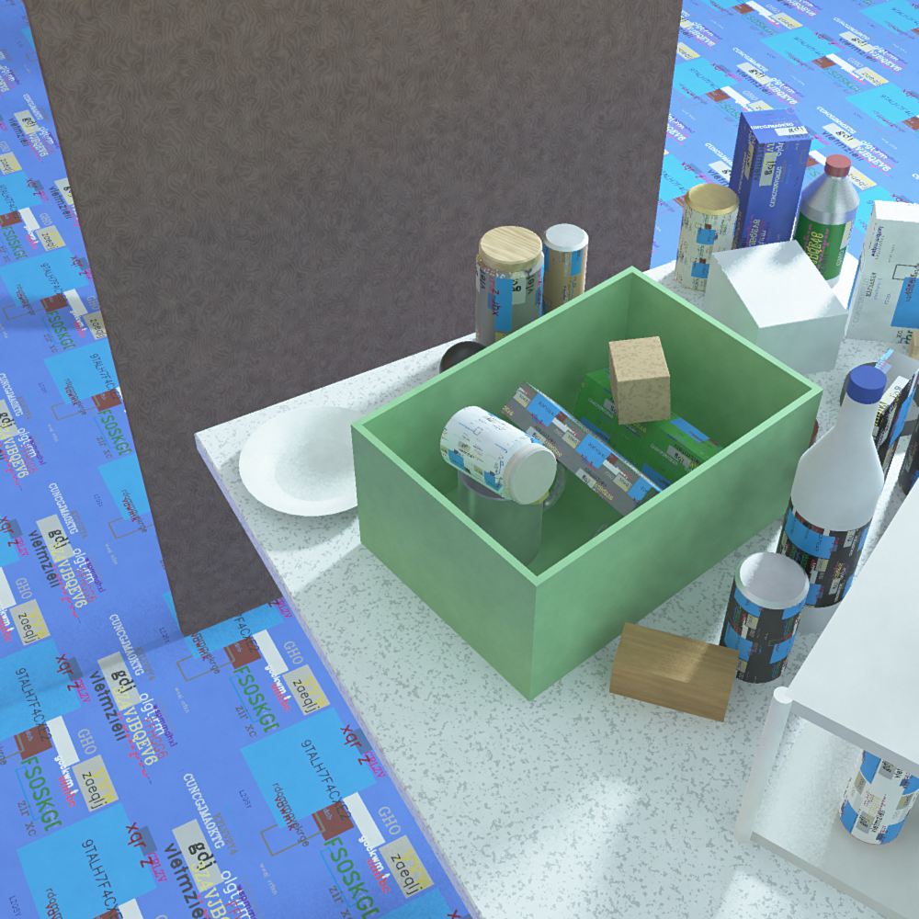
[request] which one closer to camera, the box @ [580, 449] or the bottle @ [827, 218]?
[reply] The box is closer to the camera.
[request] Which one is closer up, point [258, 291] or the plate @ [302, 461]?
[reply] That's the plate @ [302, 461].
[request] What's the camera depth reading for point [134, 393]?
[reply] That's 6.0ft.
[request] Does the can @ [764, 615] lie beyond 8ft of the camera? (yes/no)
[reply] no
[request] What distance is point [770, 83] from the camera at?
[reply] 11.4ft or so.
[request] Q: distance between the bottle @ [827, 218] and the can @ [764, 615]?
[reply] 2.1ft or so.
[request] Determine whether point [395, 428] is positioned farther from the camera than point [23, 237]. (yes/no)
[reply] no
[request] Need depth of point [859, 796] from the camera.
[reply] 3.6ft from the camera.
